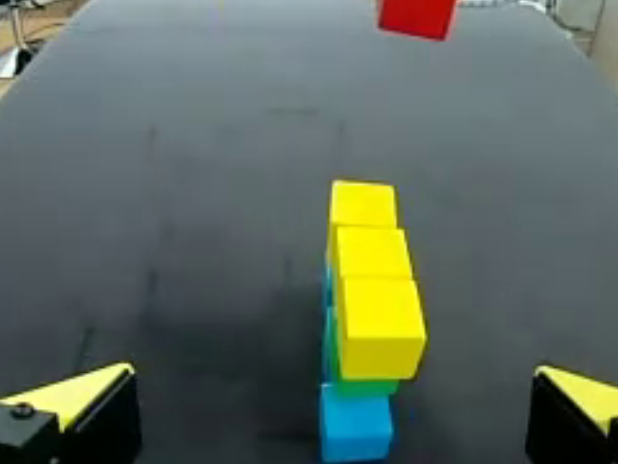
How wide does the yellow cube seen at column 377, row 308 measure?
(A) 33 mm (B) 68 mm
A
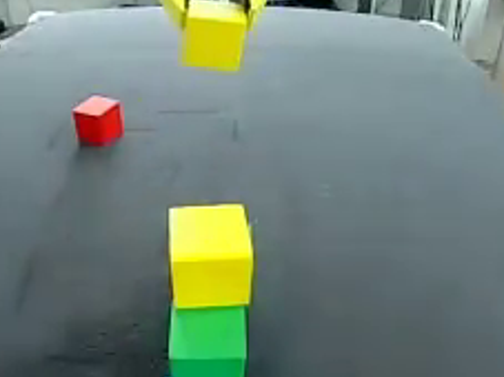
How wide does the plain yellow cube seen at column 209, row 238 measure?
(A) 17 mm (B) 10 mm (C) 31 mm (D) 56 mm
C
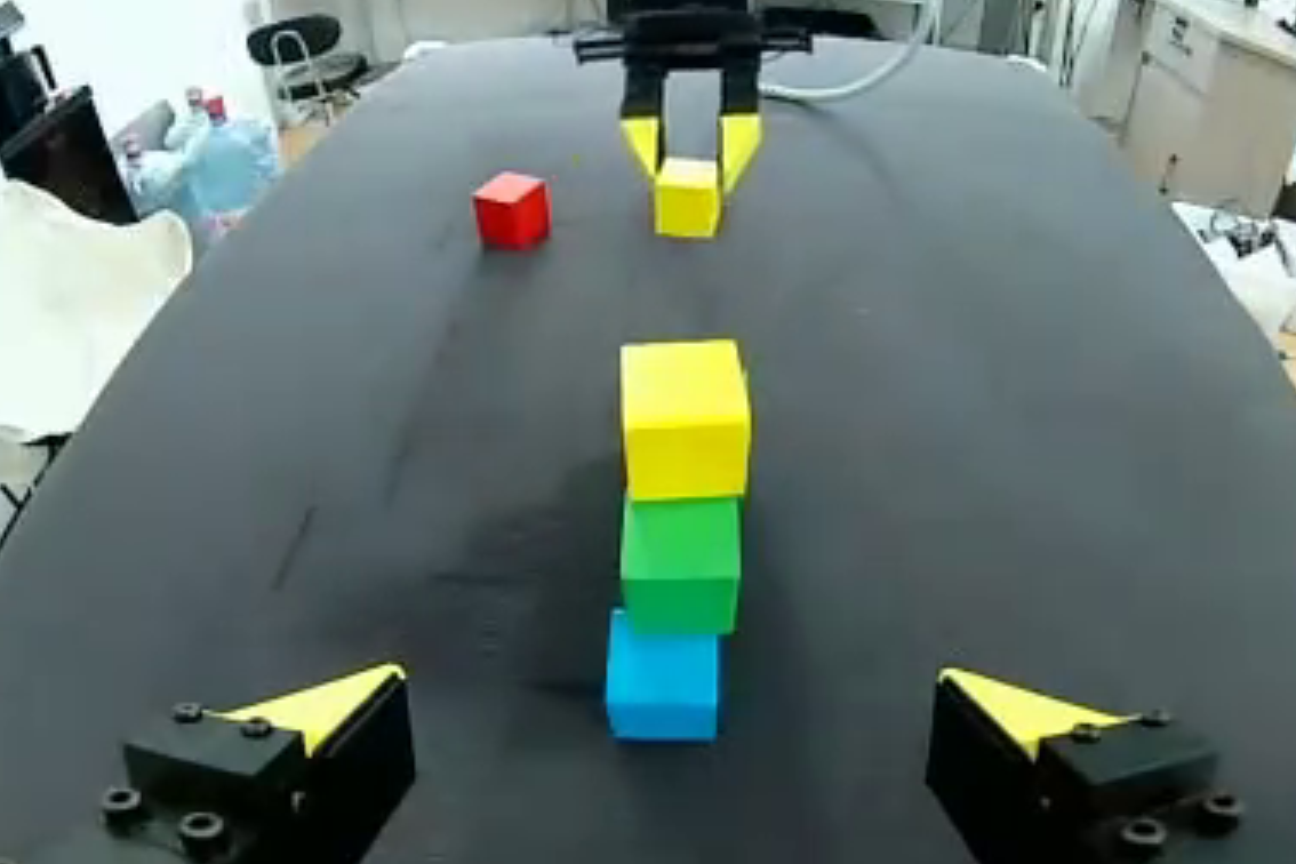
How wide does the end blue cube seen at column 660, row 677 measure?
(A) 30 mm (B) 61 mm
A
